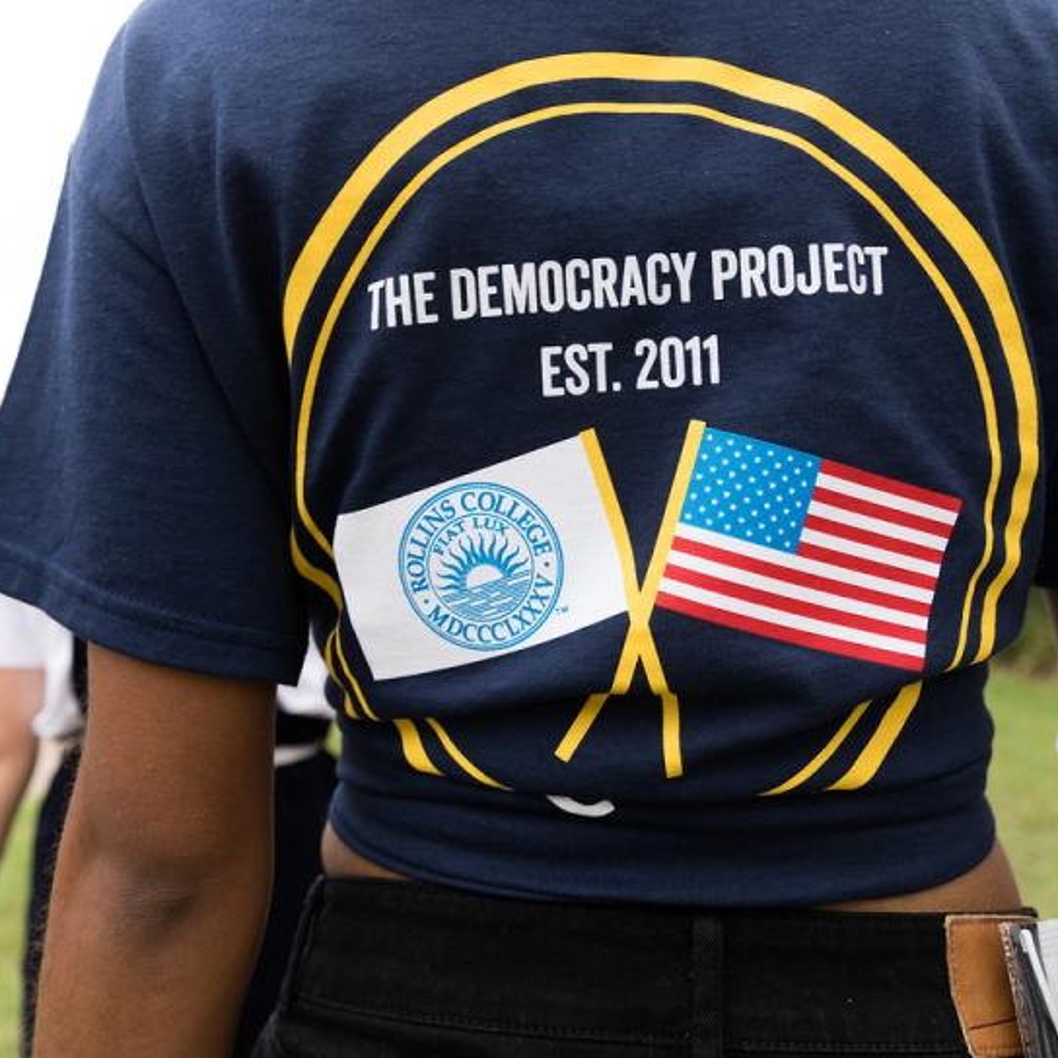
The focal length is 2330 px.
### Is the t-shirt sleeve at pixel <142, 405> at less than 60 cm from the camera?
no

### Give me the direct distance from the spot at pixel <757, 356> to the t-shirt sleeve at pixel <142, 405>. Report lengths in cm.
24.0 cm

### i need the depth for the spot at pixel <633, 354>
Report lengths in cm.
88.5 cm

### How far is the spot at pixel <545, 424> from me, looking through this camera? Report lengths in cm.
88.9 cm

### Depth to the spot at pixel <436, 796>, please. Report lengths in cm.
92.2 cm

